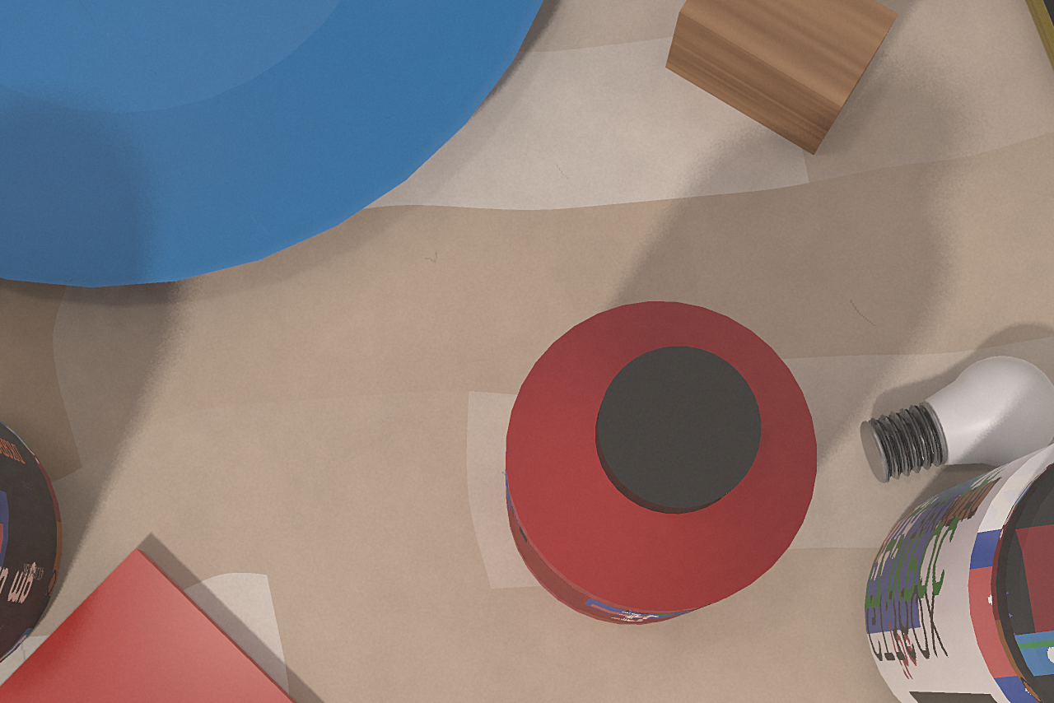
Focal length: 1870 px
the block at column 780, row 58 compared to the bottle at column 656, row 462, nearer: The bottle
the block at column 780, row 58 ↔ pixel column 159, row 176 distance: 0.161 m
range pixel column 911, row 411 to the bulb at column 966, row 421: 0.015 m
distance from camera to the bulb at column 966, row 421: 0.462 m
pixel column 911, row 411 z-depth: 0.470 m
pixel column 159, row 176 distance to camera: 0.484 m
